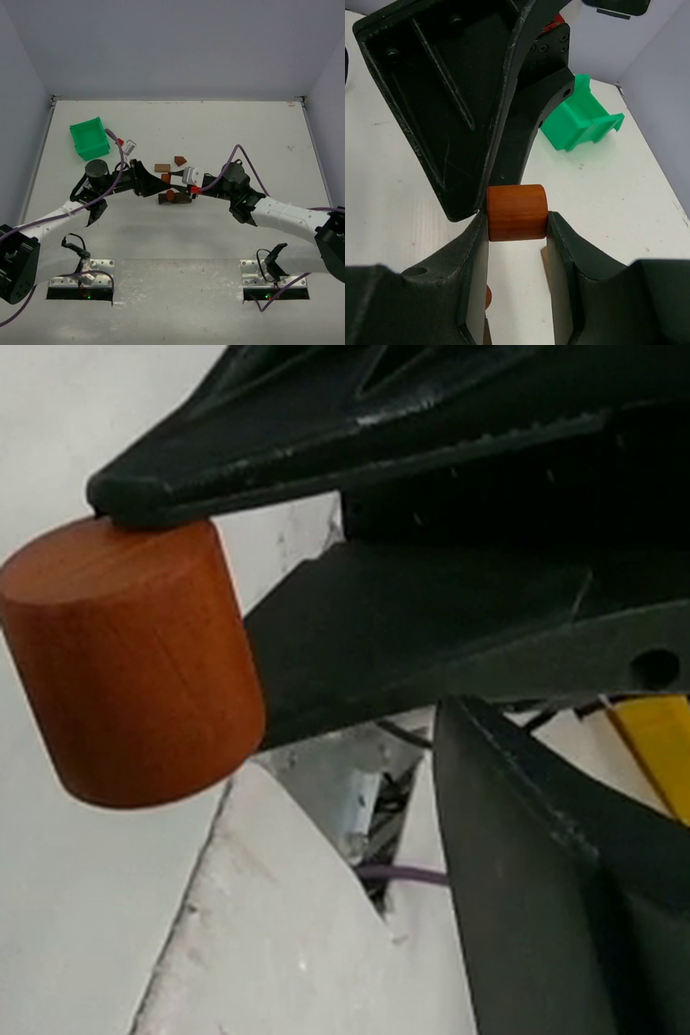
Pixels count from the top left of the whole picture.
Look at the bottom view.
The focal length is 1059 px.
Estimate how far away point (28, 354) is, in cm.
50.6
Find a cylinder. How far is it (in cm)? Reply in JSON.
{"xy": [128, 662], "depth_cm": 13.5}
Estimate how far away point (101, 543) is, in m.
0.149
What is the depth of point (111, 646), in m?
0.134
